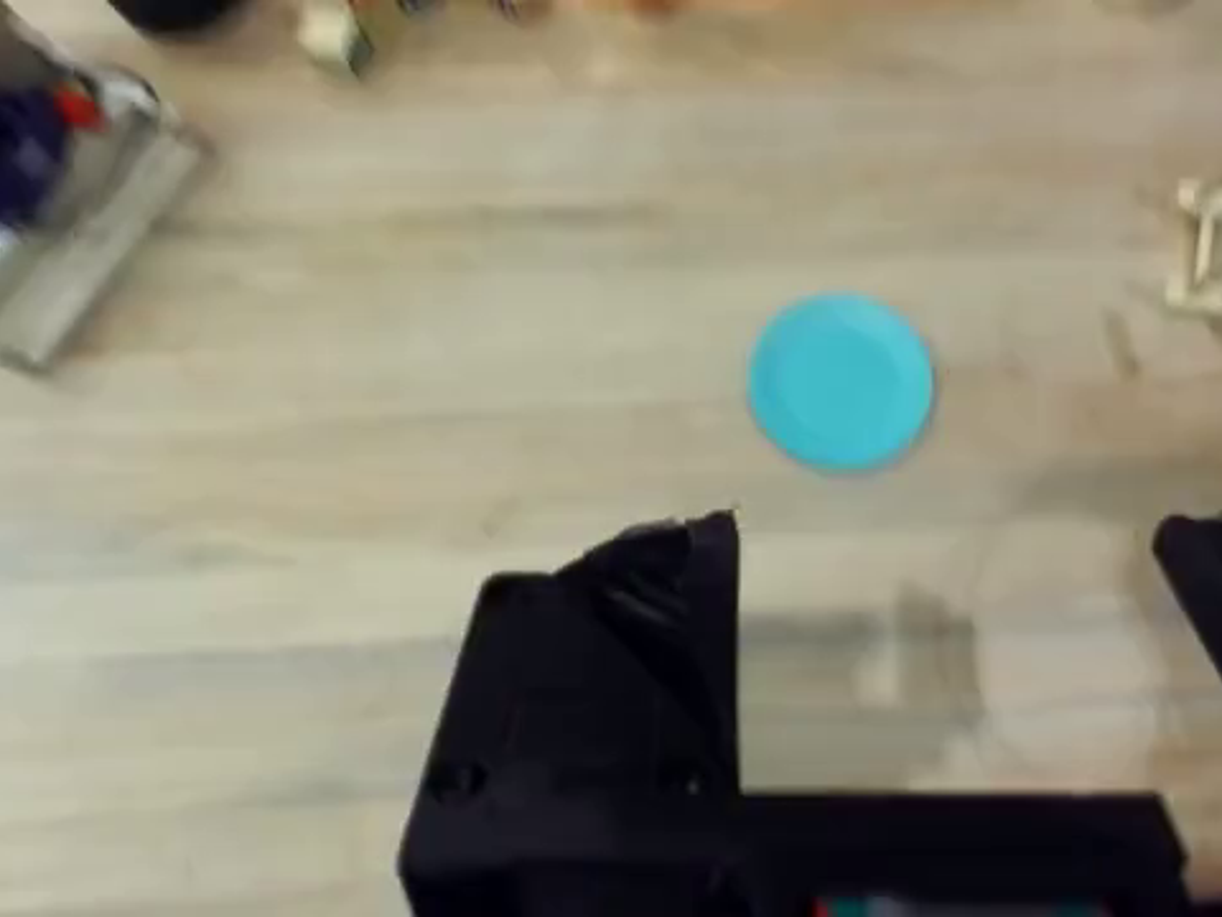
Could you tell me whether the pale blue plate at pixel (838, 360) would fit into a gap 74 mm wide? no
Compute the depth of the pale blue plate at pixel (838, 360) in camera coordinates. 586 mm
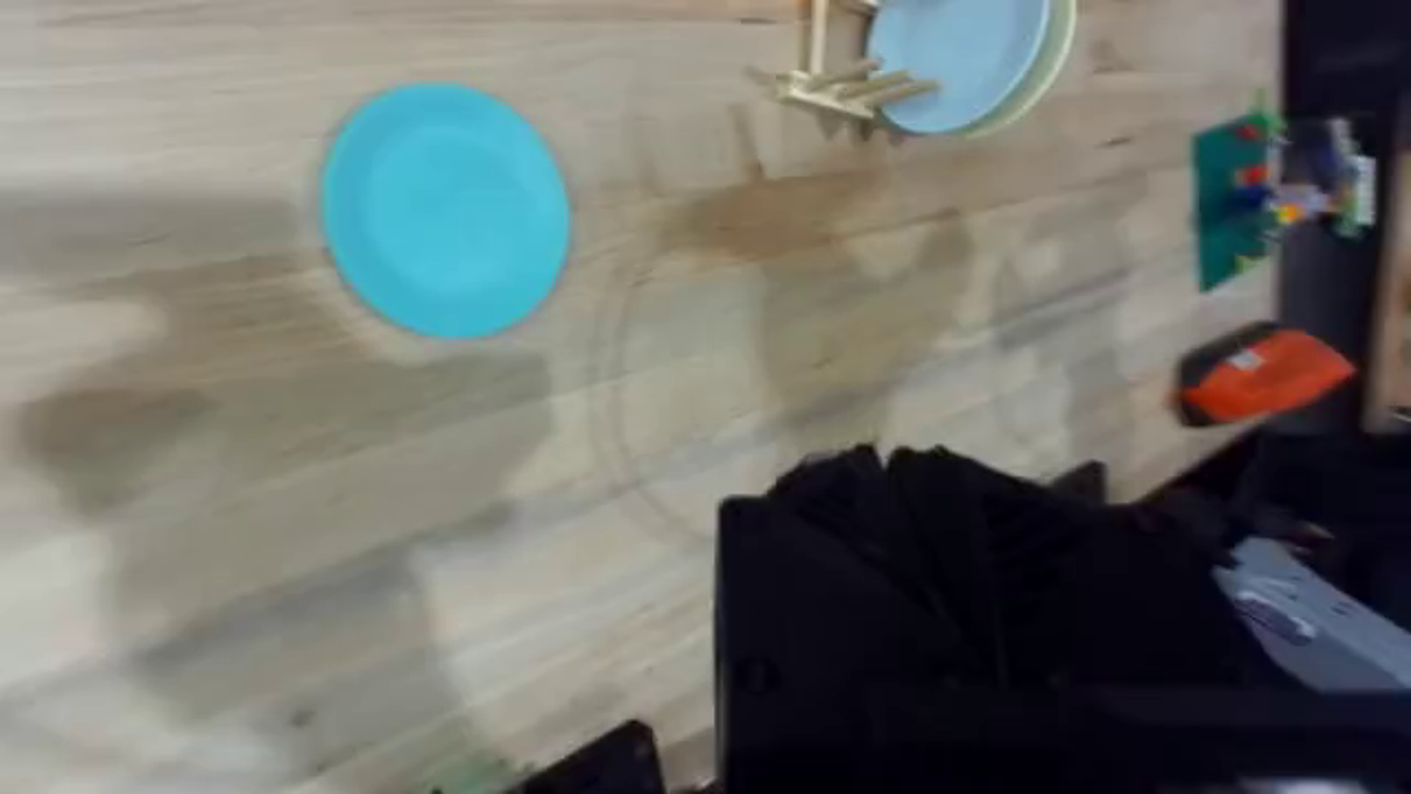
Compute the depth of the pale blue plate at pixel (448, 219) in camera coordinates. 377 mm
